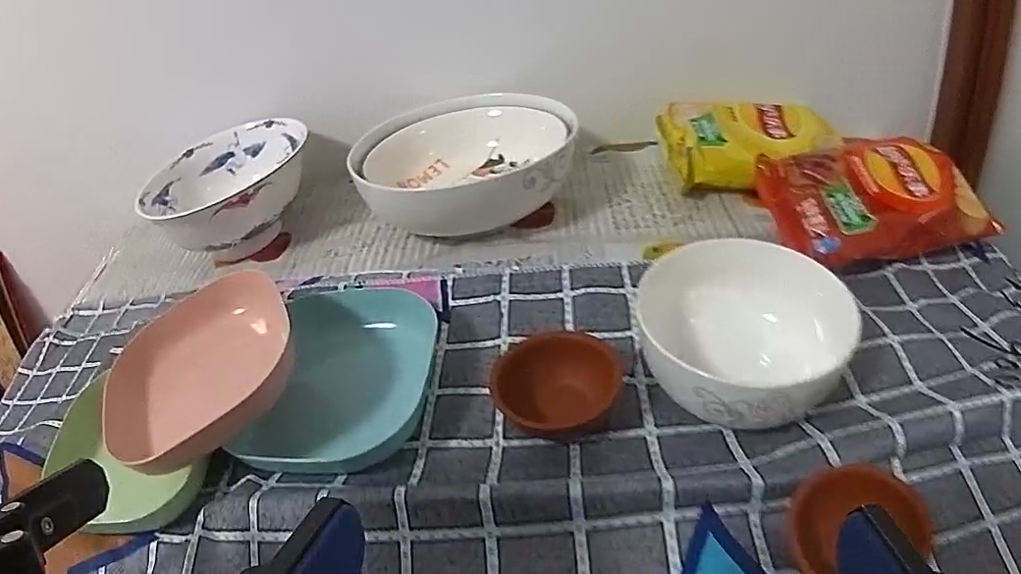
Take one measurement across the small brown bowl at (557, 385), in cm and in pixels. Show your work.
Actual size ≈ 7.1 cm
Edge pixels: (489, 385), (621, 385)
Apparent size = 621 - 489 = 132 px
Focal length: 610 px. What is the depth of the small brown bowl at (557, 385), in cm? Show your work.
Distance from the camera = focal length * actual size / apparent size = 610 * 7.1 / 132 = 32.8 cm
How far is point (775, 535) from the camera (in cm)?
27.5
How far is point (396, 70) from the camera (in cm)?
52.6
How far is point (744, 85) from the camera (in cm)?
57.7
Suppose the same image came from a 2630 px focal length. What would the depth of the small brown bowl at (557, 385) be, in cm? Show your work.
Distance from the camera = focal length * actual size / apparent size = 2630 * 7.1 / 132 = 141.5 cm
